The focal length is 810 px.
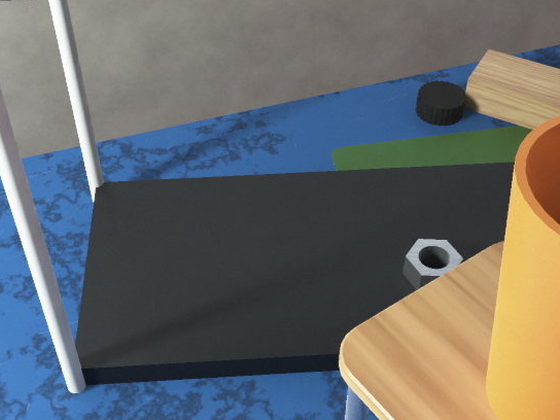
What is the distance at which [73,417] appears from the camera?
483mm

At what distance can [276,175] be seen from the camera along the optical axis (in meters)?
0.611

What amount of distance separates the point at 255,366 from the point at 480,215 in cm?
20.0

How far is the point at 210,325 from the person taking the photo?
1.670 feet

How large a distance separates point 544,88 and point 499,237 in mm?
171

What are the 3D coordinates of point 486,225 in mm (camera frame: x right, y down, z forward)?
(145, 11, 573)

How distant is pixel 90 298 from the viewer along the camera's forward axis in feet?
1.723

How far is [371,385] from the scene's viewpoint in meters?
0.301

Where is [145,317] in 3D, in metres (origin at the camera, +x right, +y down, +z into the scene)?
(-0.085, 0.068, 0.514)

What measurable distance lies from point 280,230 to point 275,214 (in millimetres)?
16

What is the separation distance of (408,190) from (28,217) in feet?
0.984

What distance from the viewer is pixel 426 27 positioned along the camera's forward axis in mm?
1085

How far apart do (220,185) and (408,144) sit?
164mm

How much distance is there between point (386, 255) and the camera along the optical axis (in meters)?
0.552

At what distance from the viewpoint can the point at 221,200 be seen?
23.29 inches

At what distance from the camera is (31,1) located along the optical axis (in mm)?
876

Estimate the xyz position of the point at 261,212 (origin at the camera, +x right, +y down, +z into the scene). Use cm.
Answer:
(-1.3, 0.2, 58.2)

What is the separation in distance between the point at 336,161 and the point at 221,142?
9.6 cm
